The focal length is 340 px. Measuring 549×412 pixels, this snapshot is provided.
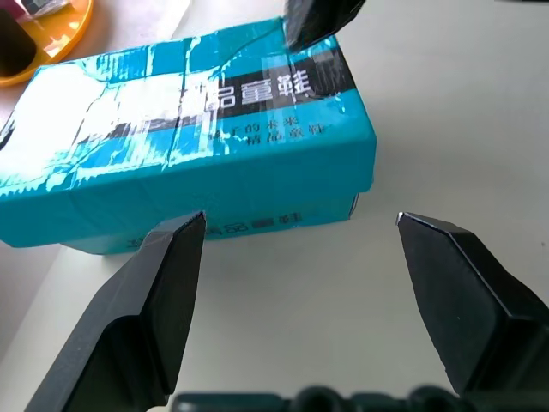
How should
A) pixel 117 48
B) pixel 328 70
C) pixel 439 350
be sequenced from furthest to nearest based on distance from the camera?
pixel 117 48
pixel 328 70
pixel 439 350

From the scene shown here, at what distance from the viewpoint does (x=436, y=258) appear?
8.2 centimetres

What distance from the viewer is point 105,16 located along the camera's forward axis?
39.9 centimetres

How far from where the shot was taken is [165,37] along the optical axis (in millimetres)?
374

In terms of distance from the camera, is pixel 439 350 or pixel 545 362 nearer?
pixel 545 362

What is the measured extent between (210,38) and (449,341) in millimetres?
222

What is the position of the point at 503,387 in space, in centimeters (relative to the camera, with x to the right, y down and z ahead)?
(4.5, 3.5, 6.5)

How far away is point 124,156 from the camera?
17.9 cm

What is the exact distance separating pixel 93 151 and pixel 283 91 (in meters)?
0.110

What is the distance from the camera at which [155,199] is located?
184mm

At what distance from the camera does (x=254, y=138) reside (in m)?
0.171

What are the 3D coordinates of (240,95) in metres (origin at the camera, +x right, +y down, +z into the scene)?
(-0.019, -0.062, 0.191)

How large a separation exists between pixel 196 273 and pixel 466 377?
0.068 metres

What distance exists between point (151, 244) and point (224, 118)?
0.396ft

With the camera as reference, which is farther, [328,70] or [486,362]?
[328,70]

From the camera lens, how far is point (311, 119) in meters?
0.172

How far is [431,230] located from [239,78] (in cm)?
15.2

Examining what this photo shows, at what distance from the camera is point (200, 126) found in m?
0.182

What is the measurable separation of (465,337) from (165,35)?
1.342 ft

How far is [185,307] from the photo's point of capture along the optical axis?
0.082 metres

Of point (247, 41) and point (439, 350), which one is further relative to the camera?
point (247, 41)

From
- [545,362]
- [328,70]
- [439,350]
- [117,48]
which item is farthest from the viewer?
[117,48]

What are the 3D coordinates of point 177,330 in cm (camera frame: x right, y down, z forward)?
(-2.1, 2.8, 7.5)
